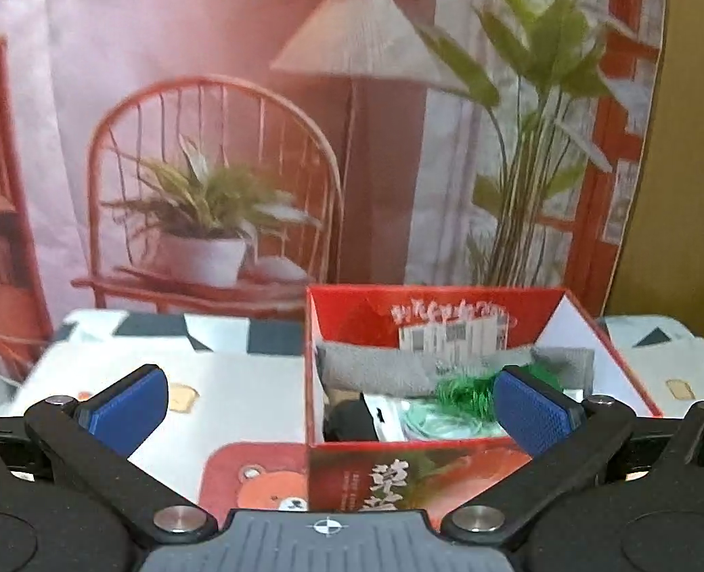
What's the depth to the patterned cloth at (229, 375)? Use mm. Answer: That's 585 millimeters.
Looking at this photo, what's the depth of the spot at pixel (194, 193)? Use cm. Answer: The depth is 72.7 centimeters.
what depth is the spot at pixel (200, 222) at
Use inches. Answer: About 29.6 inches from the camera.
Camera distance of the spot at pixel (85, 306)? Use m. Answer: Looks like 0.817 meters.
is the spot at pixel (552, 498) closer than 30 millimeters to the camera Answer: no
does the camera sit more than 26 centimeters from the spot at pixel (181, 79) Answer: yes
